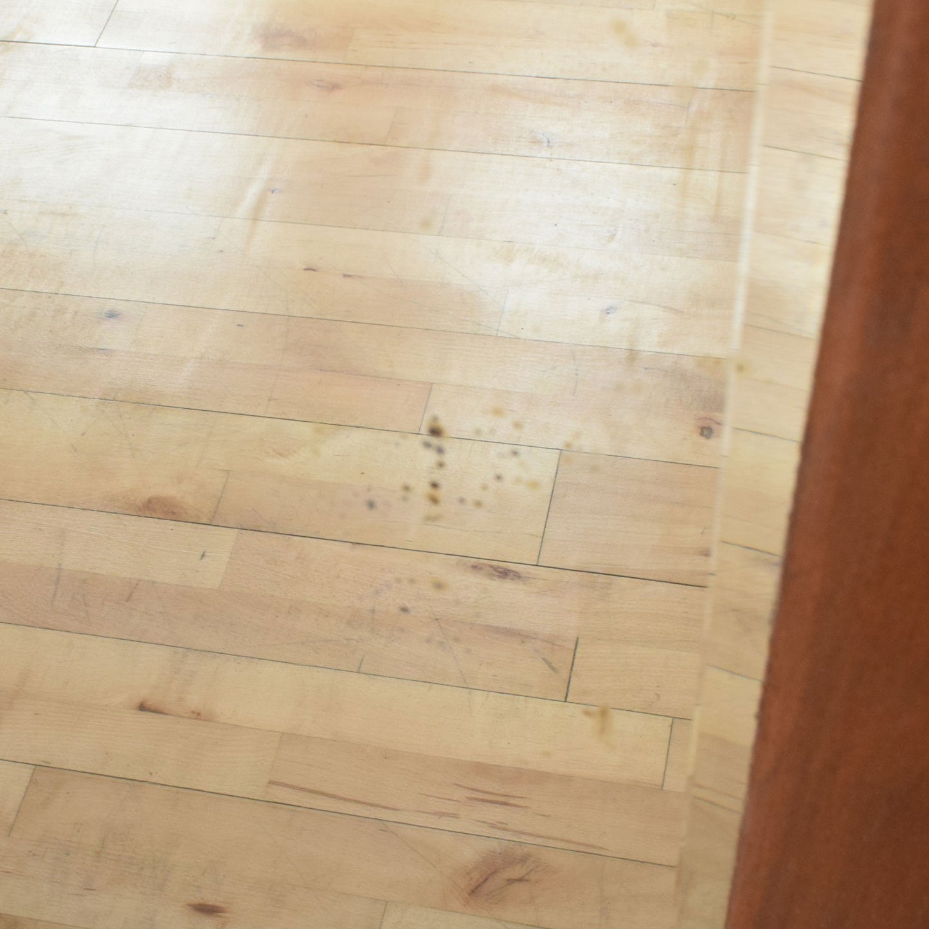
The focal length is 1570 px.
What is the distance between the camera and the wood plank at pixel 479,799? -> about 1038 mm
How much distance separates the camera from the point at 63,399? -> about 1228 mm
What is the depth value of the point at 293,742? -> about 1074 mm
Which has the lower depth value, the point at 95,687 or the point at 555,39? -> the point at 95,687
what's the real distance the point at 293,742 to the wood plank at pixel 479,799 -> about 136 mm
how far is the point at 95,687 from the point at 555,39 in real life -> about 681 mm
